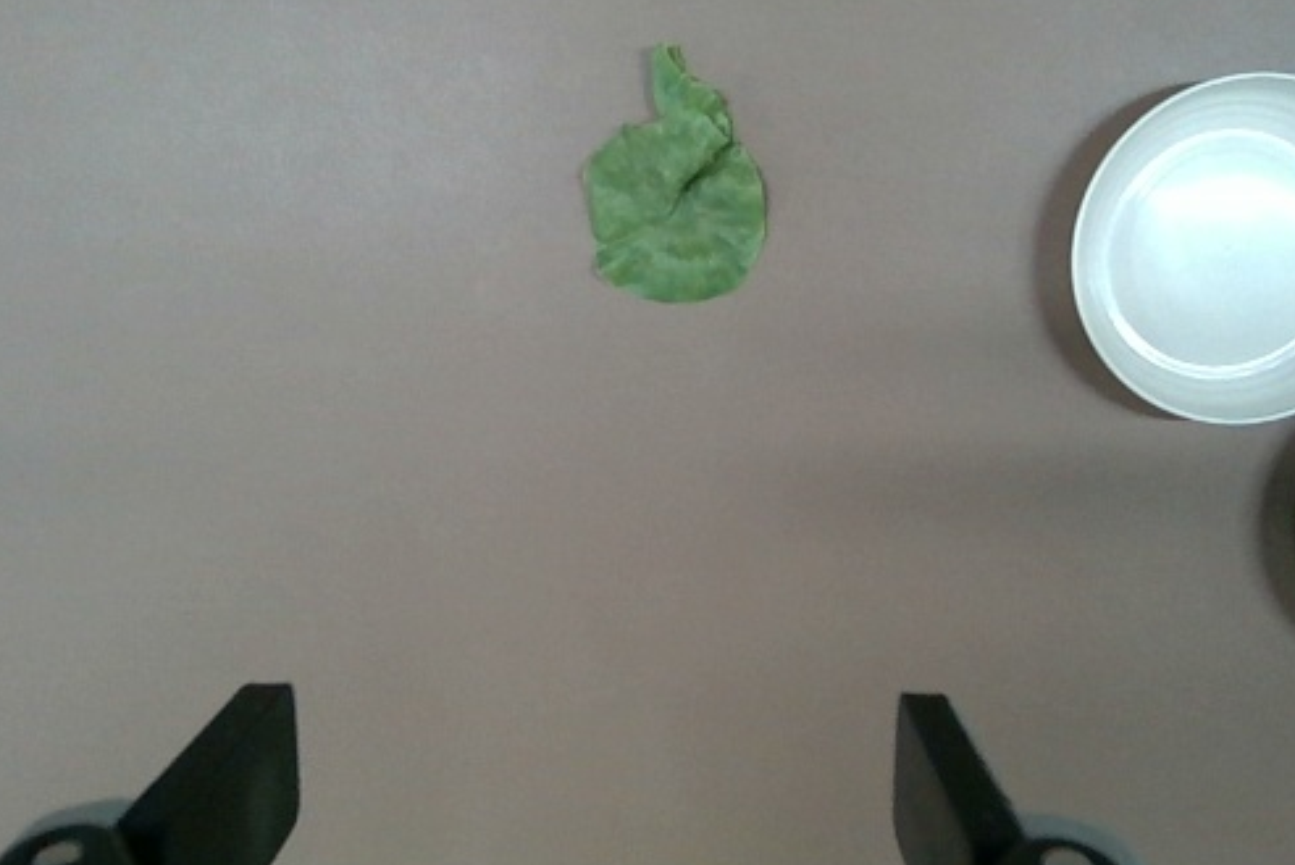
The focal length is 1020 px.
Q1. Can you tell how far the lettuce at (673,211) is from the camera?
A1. 59.0 cm

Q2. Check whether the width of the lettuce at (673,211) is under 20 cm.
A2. Yep

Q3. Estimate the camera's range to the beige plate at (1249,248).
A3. 58.3 cm

